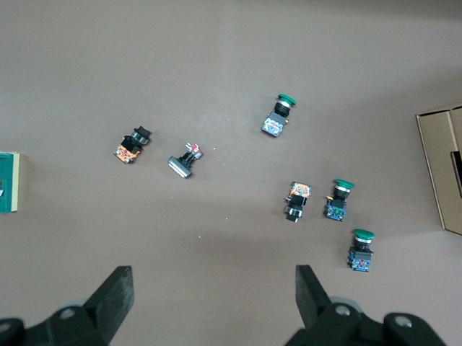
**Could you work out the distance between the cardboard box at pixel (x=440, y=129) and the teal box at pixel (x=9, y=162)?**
820 millimeters.

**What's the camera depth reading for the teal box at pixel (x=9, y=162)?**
547 millimeters.

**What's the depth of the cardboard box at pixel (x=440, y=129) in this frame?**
500 millimeters.

